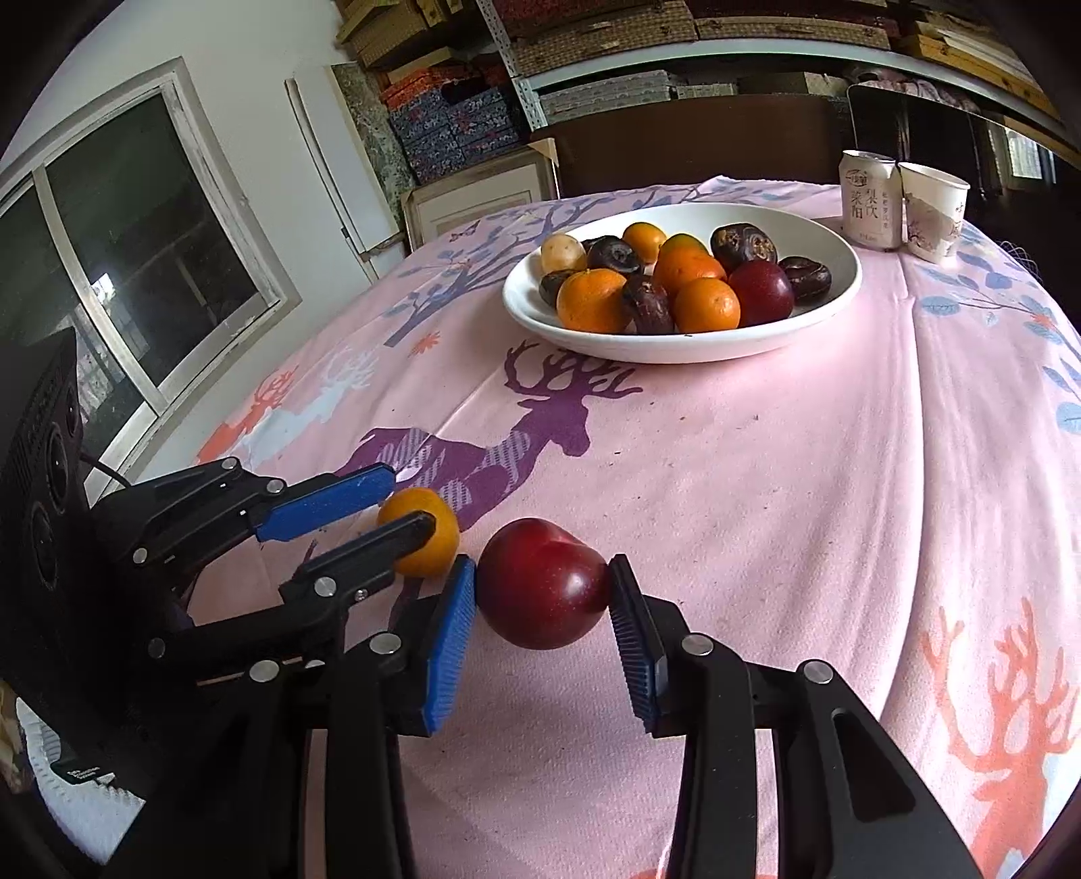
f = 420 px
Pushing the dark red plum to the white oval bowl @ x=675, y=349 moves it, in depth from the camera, farther
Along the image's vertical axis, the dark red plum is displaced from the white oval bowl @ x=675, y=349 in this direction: down.
